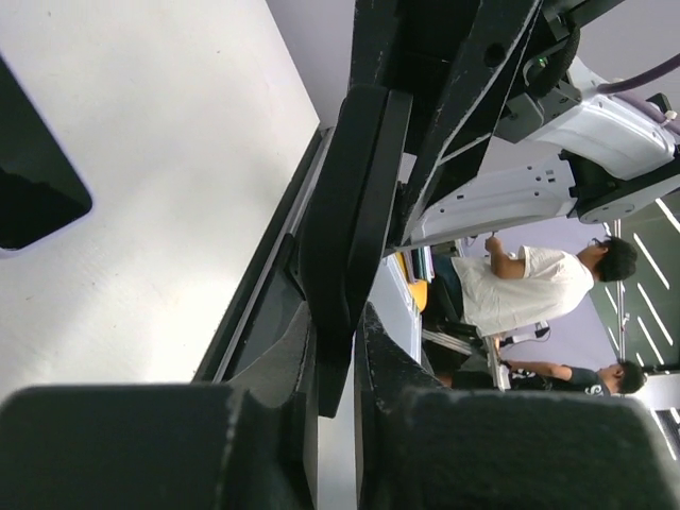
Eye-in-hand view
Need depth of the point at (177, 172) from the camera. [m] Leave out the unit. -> 0.373
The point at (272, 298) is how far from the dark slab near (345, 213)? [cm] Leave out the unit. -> 38.5
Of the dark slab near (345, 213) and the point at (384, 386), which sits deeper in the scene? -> dark slab near (345, 213)
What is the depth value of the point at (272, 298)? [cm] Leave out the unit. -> 47.4
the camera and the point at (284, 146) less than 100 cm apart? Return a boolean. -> true
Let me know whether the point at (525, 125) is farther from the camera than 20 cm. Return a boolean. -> true
